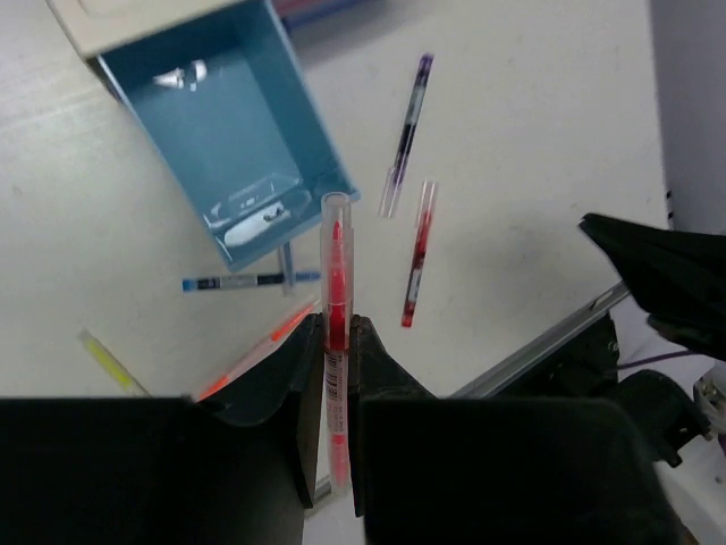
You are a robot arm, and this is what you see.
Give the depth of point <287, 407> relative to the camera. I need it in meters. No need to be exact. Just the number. 0.07
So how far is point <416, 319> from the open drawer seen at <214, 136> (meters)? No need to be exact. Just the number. 0.27
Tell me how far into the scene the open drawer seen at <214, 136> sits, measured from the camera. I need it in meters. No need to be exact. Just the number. 0.25
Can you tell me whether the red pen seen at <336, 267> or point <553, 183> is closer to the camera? red pen seen at <336, 267>
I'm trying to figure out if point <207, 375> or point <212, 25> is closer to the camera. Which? point <212, 25>
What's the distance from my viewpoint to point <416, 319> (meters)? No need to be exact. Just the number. 0.45
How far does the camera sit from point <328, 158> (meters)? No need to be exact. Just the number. 0.22
